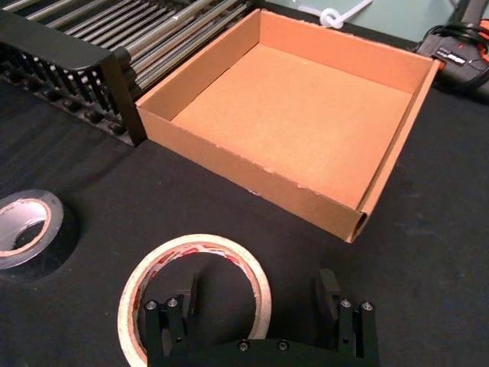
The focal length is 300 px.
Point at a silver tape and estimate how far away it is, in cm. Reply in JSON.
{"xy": [57, 230], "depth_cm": 19.6}
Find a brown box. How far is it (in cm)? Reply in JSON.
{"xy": [230, 157], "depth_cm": 22.0}
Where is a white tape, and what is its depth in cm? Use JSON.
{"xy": [153, 267], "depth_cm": 20.0}
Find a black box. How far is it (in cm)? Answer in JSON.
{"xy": [69, 53], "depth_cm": 20.6}
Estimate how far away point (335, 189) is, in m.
0.24
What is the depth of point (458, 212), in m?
0.23
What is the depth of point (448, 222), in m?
0.22
